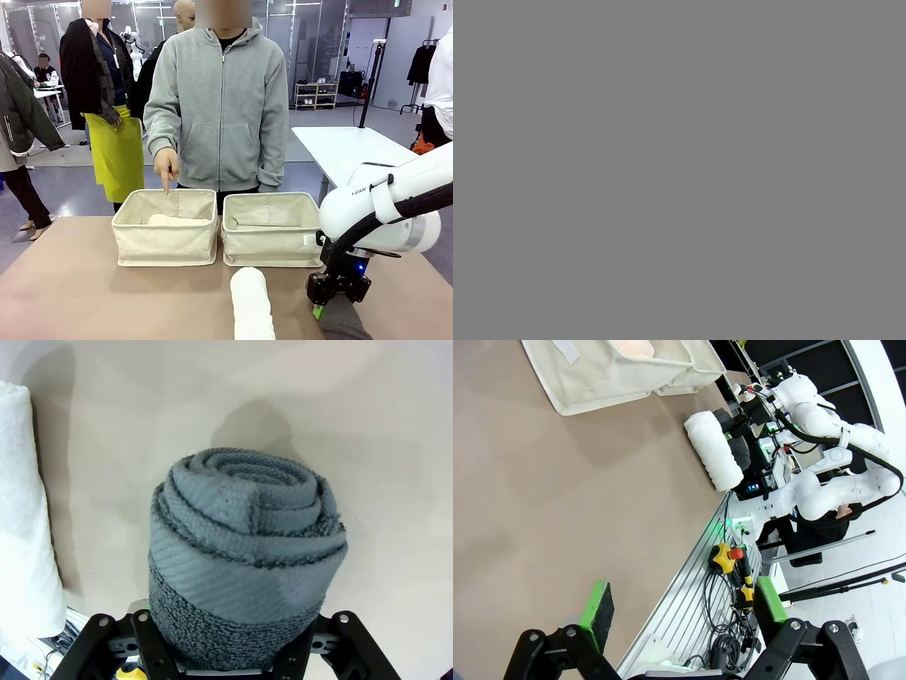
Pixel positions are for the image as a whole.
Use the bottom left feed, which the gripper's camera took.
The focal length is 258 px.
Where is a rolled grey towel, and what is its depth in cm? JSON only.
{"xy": [244, 553], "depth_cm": 6.8}
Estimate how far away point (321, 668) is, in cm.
20.3
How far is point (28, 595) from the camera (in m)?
0.152
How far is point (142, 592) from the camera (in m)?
0.195
